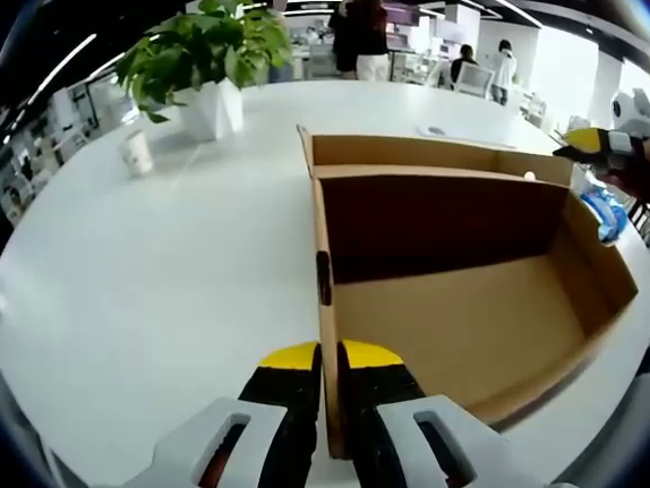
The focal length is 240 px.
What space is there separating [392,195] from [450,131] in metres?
0.43

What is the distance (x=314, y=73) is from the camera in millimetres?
2464

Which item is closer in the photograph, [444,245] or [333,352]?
[333,352]

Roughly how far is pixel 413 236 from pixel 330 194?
8.1 centimetres

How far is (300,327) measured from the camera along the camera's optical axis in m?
0.18

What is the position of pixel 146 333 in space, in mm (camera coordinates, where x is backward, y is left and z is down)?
(-169, 169, 86)

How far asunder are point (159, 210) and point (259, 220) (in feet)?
0.57

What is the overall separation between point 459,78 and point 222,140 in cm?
298.7

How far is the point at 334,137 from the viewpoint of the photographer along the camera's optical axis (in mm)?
274

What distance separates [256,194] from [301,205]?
0.07 metres

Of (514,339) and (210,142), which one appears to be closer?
(514,339)

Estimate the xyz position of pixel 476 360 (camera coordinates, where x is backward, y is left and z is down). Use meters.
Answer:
(-0.146, -0.118, 0.094)

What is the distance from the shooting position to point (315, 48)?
2.21 m

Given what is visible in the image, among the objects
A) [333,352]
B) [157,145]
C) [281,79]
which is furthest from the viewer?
[281,79]

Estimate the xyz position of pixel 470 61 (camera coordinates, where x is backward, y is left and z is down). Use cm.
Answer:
(-188.7, -178.1, -223.6)

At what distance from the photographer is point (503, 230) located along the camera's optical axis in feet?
0.63

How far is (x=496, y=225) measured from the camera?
18.6 cm

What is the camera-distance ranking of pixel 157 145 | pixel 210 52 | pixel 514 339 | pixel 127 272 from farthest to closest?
pixel 157 145 → pixel 210 52 → pixel 127 272 → pixel 514 339

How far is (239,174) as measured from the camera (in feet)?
1.08

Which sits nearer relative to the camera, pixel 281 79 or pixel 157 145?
pixel 157 145

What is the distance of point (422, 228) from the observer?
183 mm

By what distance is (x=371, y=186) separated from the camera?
6.10 inches

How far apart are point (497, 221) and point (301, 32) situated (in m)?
6.18
